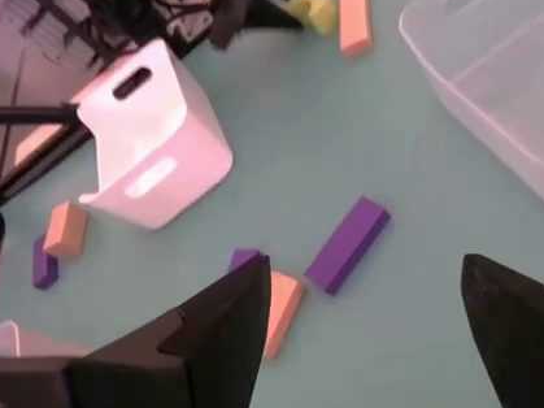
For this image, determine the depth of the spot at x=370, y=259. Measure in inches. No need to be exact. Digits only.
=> 12
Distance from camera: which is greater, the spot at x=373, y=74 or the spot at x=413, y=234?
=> spot at x=373, y=74
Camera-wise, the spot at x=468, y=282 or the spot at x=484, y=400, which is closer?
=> spot at x=468, y=282
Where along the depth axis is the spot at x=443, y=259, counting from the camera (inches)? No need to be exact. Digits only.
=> 11
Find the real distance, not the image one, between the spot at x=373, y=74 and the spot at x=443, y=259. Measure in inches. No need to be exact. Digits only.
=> 8
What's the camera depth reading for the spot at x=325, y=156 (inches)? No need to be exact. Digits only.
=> 15
